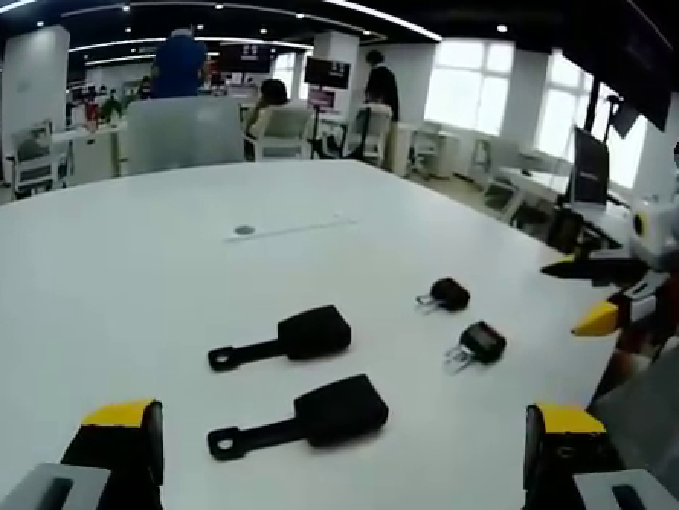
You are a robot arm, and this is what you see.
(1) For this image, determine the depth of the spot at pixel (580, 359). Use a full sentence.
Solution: From the lens, the spot at pixel (580, 359) is about 35.7 cm away.
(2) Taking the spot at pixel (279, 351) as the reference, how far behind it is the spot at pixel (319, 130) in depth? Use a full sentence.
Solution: The distance from the camera to the spot at pixel (319, 130) exceeds that to the spot at pixel (279, 351) by 334.2 cm.
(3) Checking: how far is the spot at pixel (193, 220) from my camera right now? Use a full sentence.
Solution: Seen from the camera, the spot at pixel (193, 220) lies at a depth of 62.5 cm.
